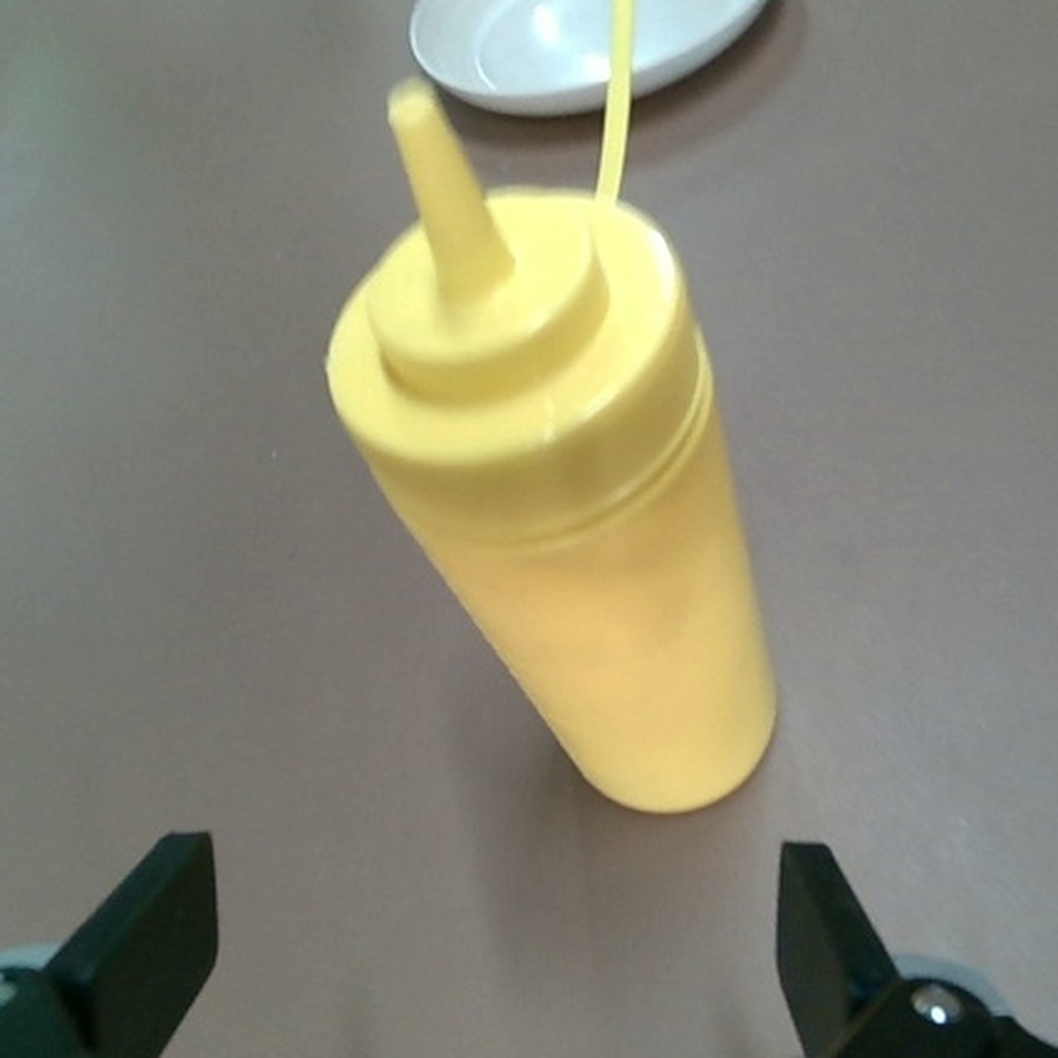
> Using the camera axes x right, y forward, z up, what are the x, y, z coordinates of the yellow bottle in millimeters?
(-8, 139, 21)
